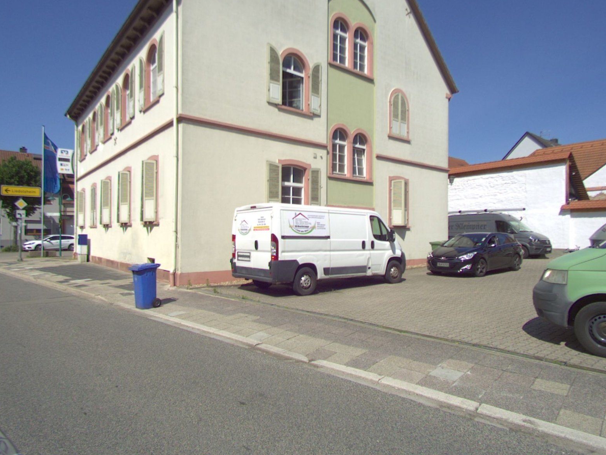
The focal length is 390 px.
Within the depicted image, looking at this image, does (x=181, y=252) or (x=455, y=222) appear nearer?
(x=181, y=252)

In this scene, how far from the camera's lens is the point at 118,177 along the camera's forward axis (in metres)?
14.3

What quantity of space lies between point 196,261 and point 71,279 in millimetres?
5577

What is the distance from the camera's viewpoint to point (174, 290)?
10261 mm

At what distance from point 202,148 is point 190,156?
0.43m

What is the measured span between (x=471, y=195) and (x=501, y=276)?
520 inches

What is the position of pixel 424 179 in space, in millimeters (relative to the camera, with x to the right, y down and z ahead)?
(5510, -2133, 17850)

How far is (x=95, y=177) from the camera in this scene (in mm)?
18277

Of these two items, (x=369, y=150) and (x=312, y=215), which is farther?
(x=369, y=150)

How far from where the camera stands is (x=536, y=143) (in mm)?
49432

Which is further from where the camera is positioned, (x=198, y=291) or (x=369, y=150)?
(x=369, y=150)

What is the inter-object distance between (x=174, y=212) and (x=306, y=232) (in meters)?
3.80

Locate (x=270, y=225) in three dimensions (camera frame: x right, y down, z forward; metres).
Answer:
(-0.75, -0.05, 8.98)

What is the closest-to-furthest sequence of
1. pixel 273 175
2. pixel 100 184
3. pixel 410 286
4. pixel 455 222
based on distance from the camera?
pixel 410 286
pixel 273 175
pixel 100 184
pixel 455 222

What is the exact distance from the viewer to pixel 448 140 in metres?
19.2

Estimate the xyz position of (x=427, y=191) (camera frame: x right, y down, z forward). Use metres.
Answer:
(5.70, -1.58, 17.96)

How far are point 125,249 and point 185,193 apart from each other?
17.3 ft

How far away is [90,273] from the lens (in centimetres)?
1479

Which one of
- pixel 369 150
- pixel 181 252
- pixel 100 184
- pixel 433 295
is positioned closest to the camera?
pixel 433 295

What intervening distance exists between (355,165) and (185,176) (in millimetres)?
7247

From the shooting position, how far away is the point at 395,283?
1154 centimetres

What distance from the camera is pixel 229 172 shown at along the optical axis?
37.3ft

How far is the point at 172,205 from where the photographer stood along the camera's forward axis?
10.5 m
